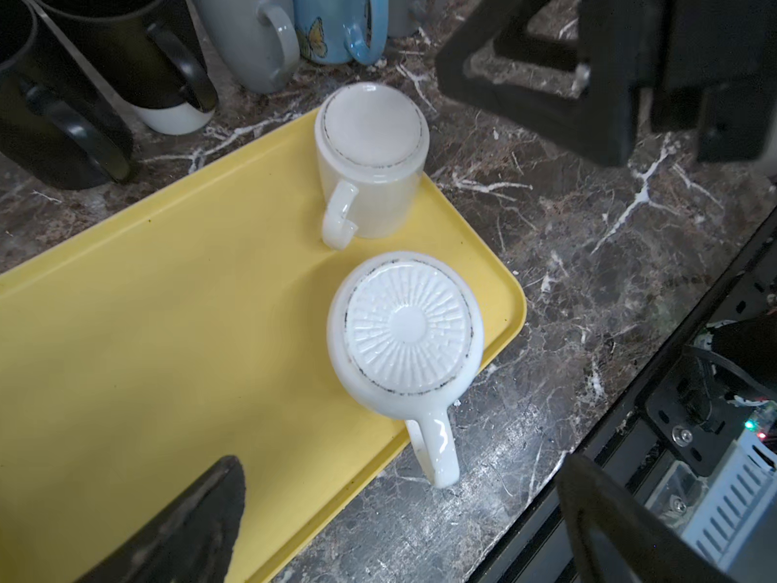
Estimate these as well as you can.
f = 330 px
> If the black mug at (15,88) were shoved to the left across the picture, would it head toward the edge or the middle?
the edge
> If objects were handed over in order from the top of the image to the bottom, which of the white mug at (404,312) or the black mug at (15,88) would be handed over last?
the white mug
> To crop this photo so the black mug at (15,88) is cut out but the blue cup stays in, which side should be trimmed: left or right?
left
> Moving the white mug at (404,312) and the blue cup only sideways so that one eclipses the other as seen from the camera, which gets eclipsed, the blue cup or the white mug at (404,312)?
the blue cup
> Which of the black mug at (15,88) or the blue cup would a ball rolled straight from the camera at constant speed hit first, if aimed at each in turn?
the black mug
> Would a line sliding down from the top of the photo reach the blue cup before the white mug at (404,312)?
yes
